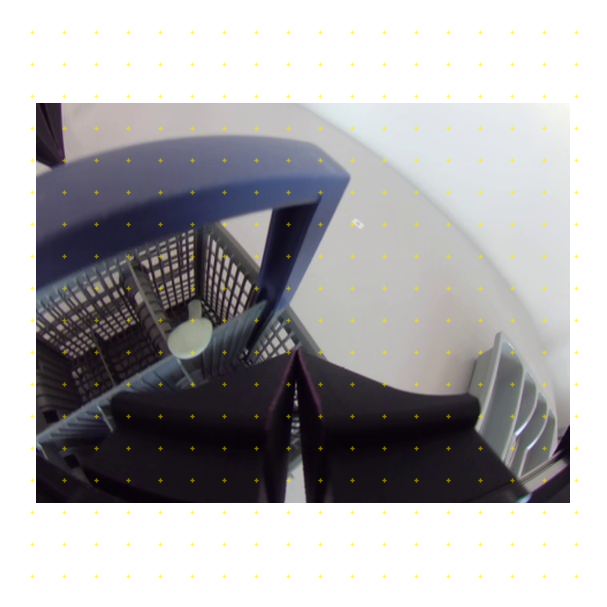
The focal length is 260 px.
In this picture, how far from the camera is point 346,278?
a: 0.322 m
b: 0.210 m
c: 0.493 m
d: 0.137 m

a

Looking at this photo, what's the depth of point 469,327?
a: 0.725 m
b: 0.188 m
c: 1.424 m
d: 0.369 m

d

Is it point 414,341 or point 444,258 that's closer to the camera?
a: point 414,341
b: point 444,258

a

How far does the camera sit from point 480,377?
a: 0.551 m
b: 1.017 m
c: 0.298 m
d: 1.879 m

c

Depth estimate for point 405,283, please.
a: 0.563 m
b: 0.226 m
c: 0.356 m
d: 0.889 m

c

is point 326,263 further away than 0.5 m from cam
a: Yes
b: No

b

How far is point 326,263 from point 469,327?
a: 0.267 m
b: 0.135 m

a

